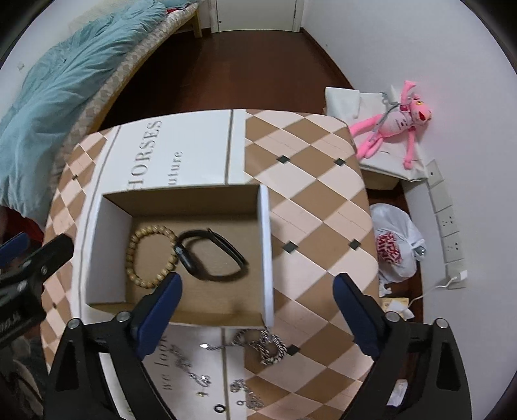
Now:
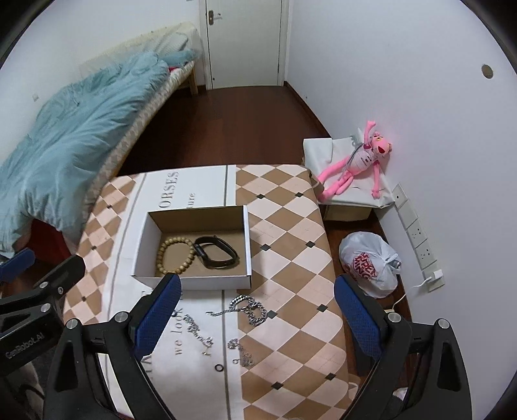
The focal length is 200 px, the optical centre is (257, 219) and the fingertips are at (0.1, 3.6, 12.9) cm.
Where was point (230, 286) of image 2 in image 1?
[235, 307]
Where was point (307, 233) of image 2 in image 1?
[351, 226]
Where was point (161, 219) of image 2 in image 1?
[130, 201]
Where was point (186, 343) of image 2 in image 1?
[176, 379]
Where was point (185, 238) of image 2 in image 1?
[166, 229]
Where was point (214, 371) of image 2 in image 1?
[213, 412]
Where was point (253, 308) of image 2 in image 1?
[267, 344]
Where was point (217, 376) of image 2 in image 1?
[217, 415]
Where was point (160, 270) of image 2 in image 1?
[131, 279]
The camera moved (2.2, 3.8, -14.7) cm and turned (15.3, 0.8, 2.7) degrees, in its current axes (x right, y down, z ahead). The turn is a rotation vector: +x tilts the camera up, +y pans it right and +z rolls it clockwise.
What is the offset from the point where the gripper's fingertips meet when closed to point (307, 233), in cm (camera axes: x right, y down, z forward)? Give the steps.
In image 1: (351, 226)
Lens distortion: too large to triangulate
Depth ≈ 37.1 cm
Right of the camera ≈ 9.5 cm
Down from the camera ≈ 2.6 cm
From the fingertips = (right, down, depth) - fingertips = (9.5, 2.6, 37.1) - (0.1, 3.6, 12.9) = (9.4, -1.0, 24.2) cm
If I closed now, would that point be between the fingertips? no
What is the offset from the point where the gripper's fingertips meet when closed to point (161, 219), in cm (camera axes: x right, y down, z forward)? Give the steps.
In image 1: (130, 201)
Lens distortion: large, but it mostly cancels out here
With the camera's turn undone = (130, 201) rotated by (-15.3, -0.8, -2.7) degrees = (125, 261)
Shift in y = 261 - 219 = 42 px
Pixels from centre = 261 - 219 = 42 px
Depth = (focal length · move down - pixels from centre · move ahead) / shift = (200 · 3.8 - 42 · (-14.7)) / 42 = (760 - (-617.4)) / 42 = 1377.4 / 42 = 32.8 cm
Right of the camera ≈ -17.0 cm
Down from the camera ≈ 0.0 cm
From the fingertips = (right, down, depth) - fingertips = (-17.0, 0.0, 32.8) - (0.1, 3.6, 12.9) = (-17.1, -3.6, 19.9) cm
If I closed now, would that point be between the fingertips? no
